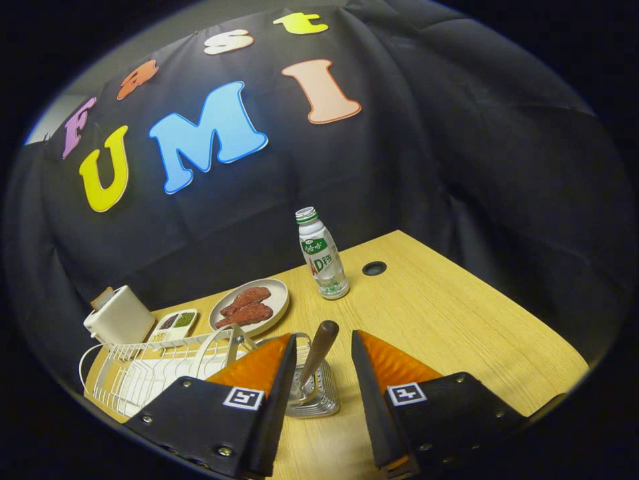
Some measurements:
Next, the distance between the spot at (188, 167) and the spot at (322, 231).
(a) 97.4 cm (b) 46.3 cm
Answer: (b) 46.3 cm
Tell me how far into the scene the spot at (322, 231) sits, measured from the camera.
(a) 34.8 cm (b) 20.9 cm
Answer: (a) 34.8 cm
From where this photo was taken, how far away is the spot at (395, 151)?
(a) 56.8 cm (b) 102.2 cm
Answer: (a) 56.8 cm
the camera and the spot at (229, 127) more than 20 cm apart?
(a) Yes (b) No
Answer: (a) Yes
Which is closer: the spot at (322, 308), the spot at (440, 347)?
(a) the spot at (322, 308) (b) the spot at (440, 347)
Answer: (b) the spot at (440, 347)
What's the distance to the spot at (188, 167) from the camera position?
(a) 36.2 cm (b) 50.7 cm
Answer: (b) 50.7 cm
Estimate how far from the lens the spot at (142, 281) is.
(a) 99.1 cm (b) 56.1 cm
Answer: (b) 56.1 cm
